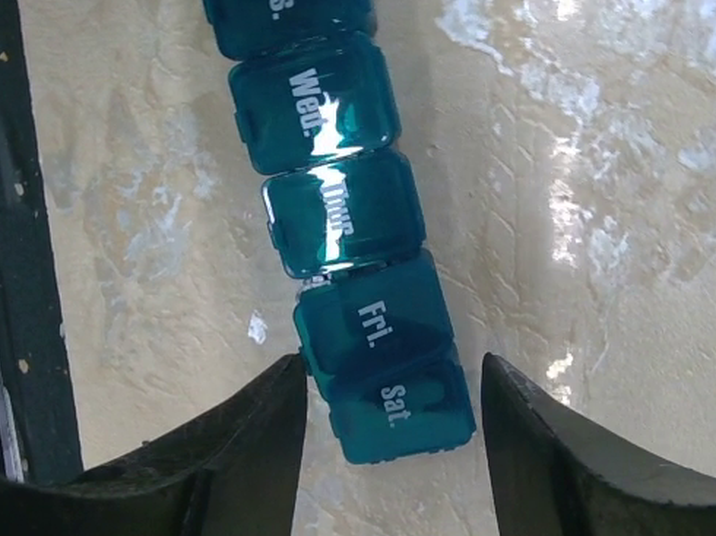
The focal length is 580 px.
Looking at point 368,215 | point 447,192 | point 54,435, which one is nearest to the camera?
point 368,215

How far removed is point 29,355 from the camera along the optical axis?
23.1 centimetres

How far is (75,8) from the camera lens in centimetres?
18.9

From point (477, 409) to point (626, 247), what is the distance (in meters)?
0.068

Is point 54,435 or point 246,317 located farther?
point 54,435

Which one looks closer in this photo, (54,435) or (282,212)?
(282,212)

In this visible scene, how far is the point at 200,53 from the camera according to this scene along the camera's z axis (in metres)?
0.183

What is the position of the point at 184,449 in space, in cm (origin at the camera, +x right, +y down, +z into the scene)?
(-2.5, 2.7, 8.5)

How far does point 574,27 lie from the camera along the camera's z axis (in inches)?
6.31

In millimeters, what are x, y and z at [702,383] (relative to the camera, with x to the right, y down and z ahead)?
(105, 35, 166)

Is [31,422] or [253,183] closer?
[253,183]

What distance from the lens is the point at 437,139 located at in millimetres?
172

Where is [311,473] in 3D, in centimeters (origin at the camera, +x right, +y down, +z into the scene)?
(-1.6, 7.1, 19.7)

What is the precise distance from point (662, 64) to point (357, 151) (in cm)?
9.0

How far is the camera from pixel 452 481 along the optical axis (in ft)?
0.613

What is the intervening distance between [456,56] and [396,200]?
52 mm

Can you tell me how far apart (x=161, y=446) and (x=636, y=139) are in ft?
0.481

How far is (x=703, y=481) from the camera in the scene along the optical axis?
0.068m

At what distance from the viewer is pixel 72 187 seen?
19.8 cm

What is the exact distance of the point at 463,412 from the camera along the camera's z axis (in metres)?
0.152

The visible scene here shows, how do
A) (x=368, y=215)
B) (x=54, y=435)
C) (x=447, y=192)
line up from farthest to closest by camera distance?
(x=54, y=435)
(x=447, y=192)
(x=368, y=215)

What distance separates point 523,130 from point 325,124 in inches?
2.37

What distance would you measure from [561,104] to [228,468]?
137 millimetres
